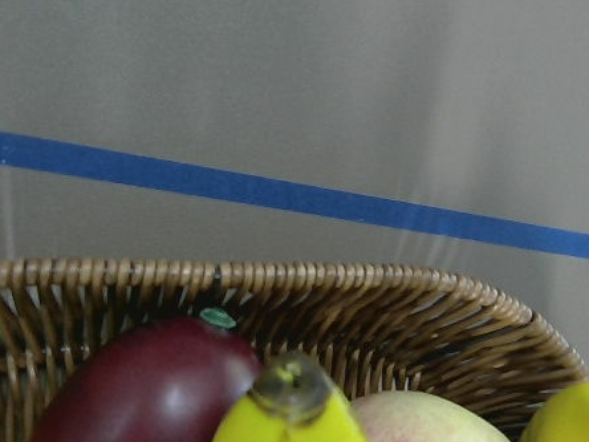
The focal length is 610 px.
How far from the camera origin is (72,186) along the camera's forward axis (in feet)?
0.615

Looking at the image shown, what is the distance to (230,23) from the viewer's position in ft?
0.643

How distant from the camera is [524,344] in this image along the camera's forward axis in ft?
0.679

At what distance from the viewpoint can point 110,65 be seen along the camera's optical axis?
0.609ft

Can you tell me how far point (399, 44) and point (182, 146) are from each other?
0.084m

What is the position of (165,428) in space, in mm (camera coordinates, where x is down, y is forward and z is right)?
(50, 144, -31)

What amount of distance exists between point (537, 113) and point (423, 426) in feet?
0.431

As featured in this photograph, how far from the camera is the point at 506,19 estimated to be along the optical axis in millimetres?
229

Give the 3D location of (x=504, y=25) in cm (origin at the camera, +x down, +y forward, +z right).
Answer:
(-7.1, 22.9, 7.6)

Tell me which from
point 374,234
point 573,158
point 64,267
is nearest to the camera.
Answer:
point 64,267

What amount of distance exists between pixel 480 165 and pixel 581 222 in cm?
5.5

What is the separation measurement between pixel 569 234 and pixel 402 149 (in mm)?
85

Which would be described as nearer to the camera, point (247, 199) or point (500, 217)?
point (247, 199)

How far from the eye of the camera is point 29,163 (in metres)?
0.182

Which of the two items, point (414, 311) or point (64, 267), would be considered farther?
point (414, 311)

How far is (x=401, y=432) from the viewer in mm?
172

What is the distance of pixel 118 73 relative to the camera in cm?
18.7

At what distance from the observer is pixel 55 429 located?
150 millimetres

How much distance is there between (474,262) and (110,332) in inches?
5.51

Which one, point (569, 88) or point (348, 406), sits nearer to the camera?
point (348, 406)

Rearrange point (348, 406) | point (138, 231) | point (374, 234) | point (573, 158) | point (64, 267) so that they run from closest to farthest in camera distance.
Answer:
point (348, 406), point (64, 267), point (138, 231), point (374, 234), point (573, 158)

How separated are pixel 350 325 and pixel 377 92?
0.081m

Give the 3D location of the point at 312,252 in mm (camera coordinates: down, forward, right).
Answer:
(11, 219, 6)
